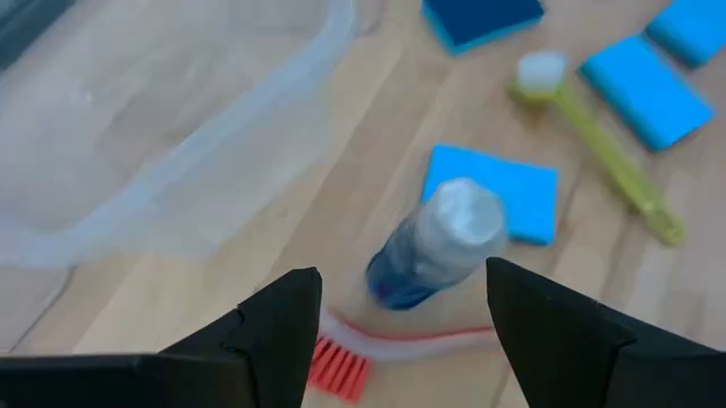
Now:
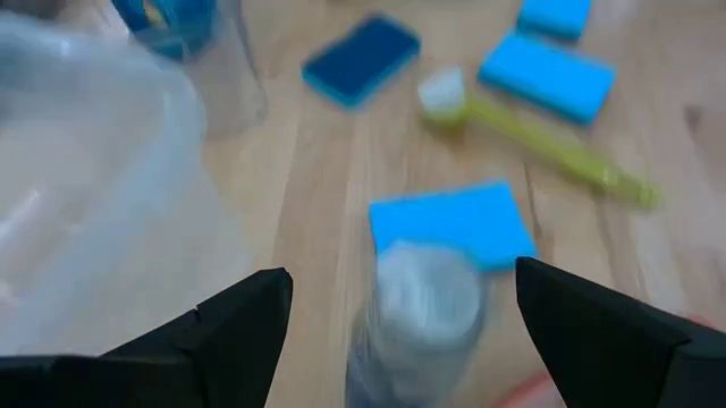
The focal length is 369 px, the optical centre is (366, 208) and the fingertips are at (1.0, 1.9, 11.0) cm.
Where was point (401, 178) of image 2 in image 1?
[469, 132]
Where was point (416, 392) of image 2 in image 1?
[431, 274]
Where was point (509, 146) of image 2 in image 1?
[576, 143]
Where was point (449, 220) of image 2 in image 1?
[495, 183]
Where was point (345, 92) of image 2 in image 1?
[454, 37]
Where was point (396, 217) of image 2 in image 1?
[453, 162]
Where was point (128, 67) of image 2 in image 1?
out of view
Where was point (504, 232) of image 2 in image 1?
[534, 213]
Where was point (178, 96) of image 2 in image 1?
[340, 13]
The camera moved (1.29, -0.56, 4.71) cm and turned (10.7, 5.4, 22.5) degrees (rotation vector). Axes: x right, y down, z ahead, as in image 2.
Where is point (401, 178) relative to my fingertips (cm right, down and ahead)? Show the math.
Same point in image 1: (469, 132)
Lens distortion: small
Corrected for the turn = (469, 132) rotated by (-10.7, -5.4, -22.5) degrees = (409, 176)
Disparity in x = 409 - 401 = 8 px, too small to triangulate
Depth by eye ~ 29.0 cm
Right of the camera = (x - centre x) * depth / focal length = (401 - 366) * 29.0 / 369 = 2.8 cm
Down from the camera = (y - centre y) * depth / focal length = (178 - 208) * 29.0 / 369 = -2.4 cm
From the fingertips = (right, down, depth) - fingertips = (2.8, -2.4, 29.0) - (1.0, 1.9, 11.0) = (1.8, -4.3, 18.0) cm
Between the fingers? no
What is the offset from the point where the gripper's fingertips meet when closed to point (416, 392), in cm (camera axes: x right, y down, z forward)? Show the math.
Same point in image 1: (431, 274)
Lens distortion: small
Corrected for the turn = (431, 274) rotated by (-10.7, -5.4, -22.5) degrees = (433, 320)
Disparity in y = 320 - 392 = -72 px
Pixels from centre = 320 - 208 = 112 px
Depth = (focal length * move down - pixels from centre * move ahead) / disparity = (369 * (-0.56) - 112 * 4.71) / (-72) = (-206.64 - 527.52) / (-72) = -734.16 / (-72) = 10.2 cm
Right of the camera = (x - centre x) * depth / focal length = (416 - 366) * 10.2 / 369 = 1.4 cm
Down from the camera = (y - centre y) * depth / focal length = (392 - 208) * 10.2 / 369 = 5.1 cm
From the fingertips = (right, down, depth) - fingertips = (1.4, 5.1, 10.2) - (1.0, 1.9, 11.0) = (0.4, 3.2, -0.8) cm
Between the fingers? no
